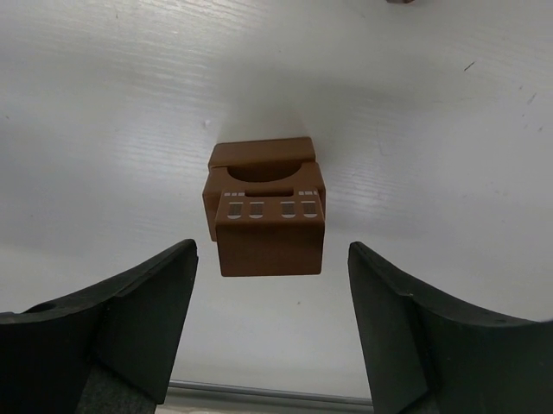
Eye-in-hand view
The spot at pixel column 238, row 354 appears at a camera distance of 32.4 centimetres.
distance from the spot at pixel column 294, row 124 to the spot at pixel column 392, row 98 is roughly 6.0 centimetres
In this image, the depth of the spot at pixel column 392, row 98 is roughly 19.8 centimetres.
Along the camera's viewing axis, the spot at pixel column 294, row 124 is 20.5 centimetres out.
The spot at pixel column 351, row 46 has a depth from the camera of 18.3 centimetres.
Behind the spot at pixel column 301, row 231, at a greater camera distance, sits the spot at pixel column 284, row 156, by 4.6 centimetres.
